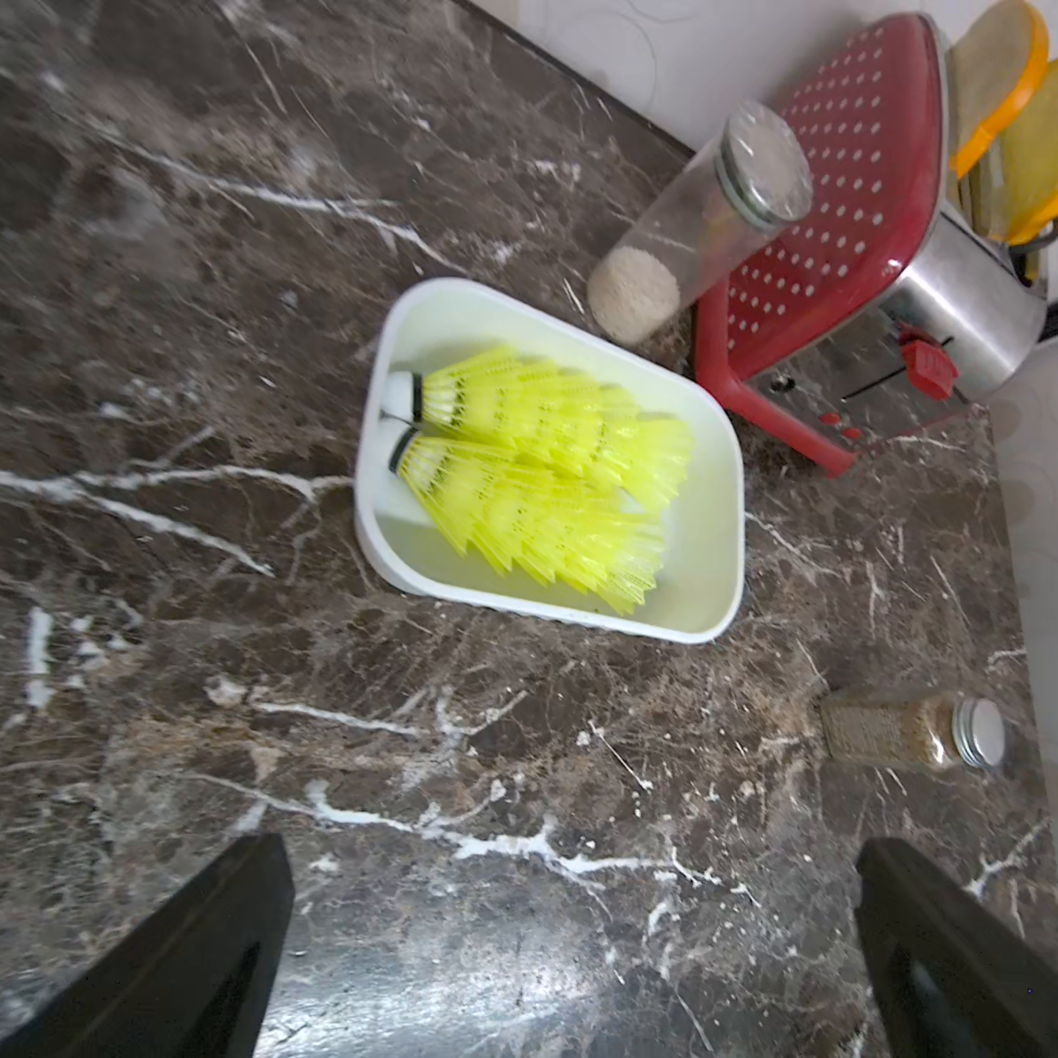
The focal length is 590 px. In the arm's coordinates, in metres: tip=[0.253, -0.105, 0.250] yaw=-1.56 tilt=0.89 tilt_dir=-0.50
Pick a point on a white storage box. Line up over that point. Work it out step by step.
White storage box: pixel (451, 317)
Going straight down, the gripper lands at: (319, 758)
Offset right in the picture ≈ 0.037 m
Offset up in the picture ≈ 0.218 m
Picture right, in the arm's axes = (cos(yaw), sin(yaw)) = (cos(-1.56), sin(-1.56)) = (0.011, -1.000)
Picture up, in the arm's axes = (-sin(yaw), cos(yaw)) = (1.000, 0.011)
Move = offset right × picture right + offset up × picture up = 0.037 × (0.011, -1.000) + 0.218 × (1.000, 0.011) = (0.218, -0.035) m
New position = tip + move = (0.253, -0.105) + (0.218, -0.035) = (0.471, -0.140) m
Length of the move = √(0.218² + (-0.035)²) = 0.221 m
Already lined up (within 0.02 m)? 0.221 ≥ 0.02, so no
